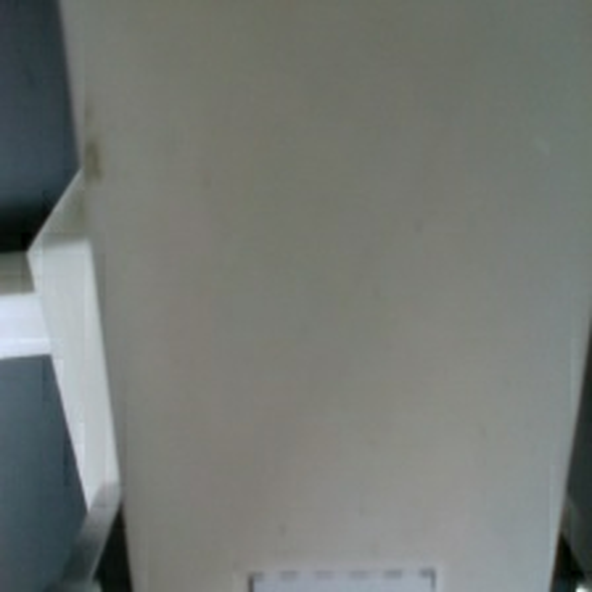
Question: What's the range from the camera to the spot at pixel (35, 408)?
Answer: Roughly 9.7 in

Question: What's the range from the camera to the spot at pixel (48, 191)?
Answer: Roughly 8.5 in

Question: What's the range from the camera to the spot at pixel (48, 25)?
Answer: Roughly 7.8 in

